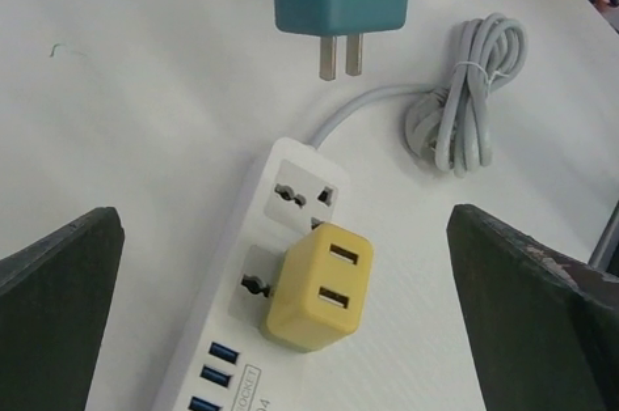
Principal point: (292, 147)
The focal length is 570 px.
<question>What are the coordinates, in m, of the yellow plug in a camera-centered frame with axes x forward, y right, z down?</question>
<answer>(0.211, 0.010, 0.053)</answer>
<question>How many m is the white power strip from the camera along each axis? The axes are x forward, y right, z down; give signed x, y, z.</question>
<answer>(0.220, -0.025, 0.099)</answer>
